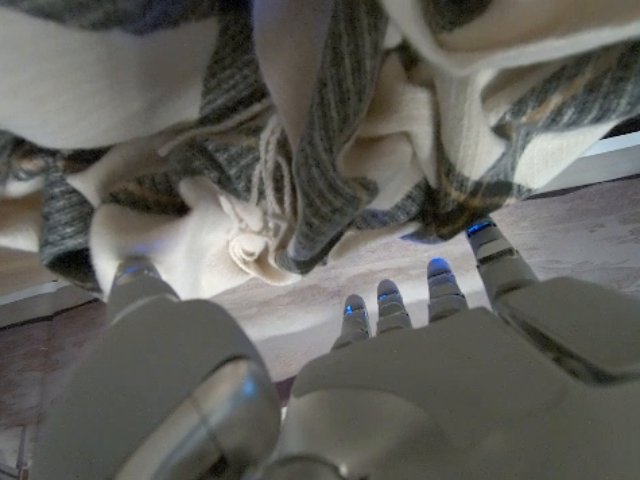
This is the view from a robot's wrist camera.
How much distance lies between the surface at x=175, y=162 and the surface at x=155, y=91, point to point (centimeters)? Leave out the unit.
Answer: 2.6
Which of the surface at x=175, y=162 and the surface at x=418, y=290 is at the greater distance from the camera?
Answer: surface at x=418, y=290
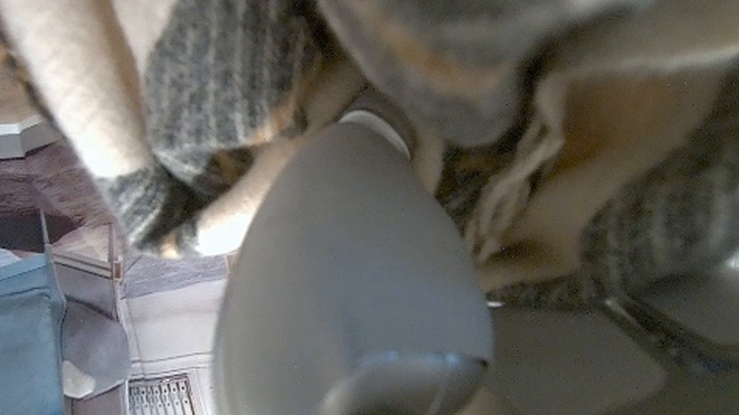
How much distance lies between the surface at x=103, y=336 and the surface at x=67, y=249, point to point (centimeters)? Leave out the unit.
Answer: 14.3
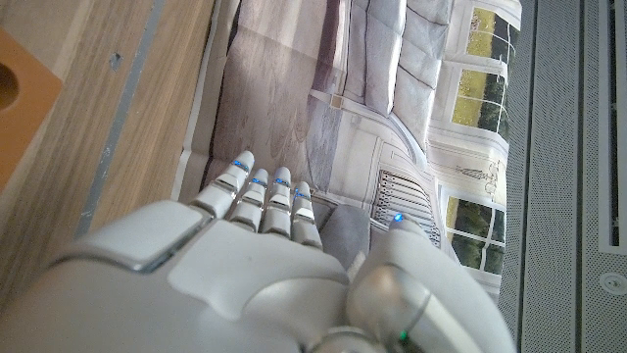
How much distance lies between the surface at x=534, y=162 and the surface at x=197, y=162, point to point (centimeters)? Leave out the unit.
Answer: 154.9
